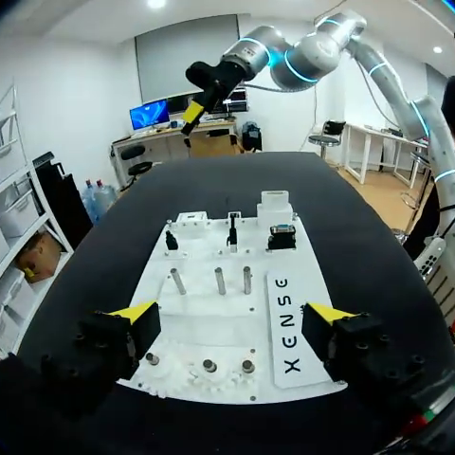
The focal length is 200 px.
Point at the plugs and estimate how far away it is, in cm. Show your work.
Pixel: (281, 238)
Endpoints: (269, 236), (295, 236)
Apparent size = 295 − 269 = 26 px
Actual size ≈ 3.6 cm
Distance = focal length × actual size / apparent size = 200 × 3.6 / 26 = 27.7 cm
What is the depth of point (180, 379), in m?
0.144
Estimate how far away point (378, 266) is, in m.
0.237
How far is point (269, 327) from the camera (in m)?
0.191
